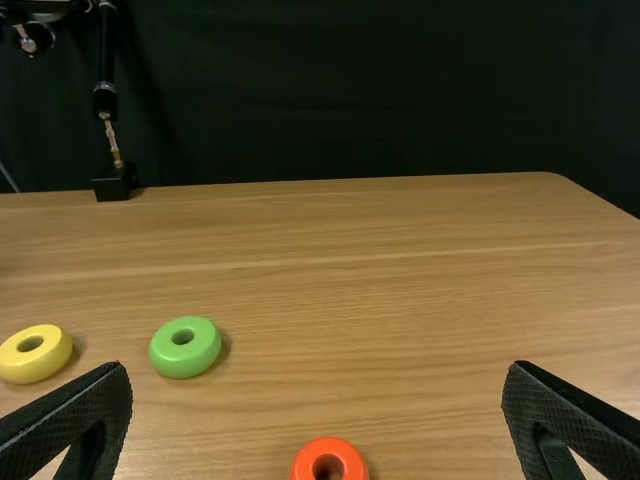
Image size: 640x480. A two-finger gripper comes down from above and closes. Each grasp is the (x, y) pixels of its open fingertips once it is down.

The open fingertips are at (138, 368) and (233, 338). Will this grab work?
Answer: Yes

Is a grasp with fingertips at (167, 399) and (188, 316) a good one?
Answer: Yes

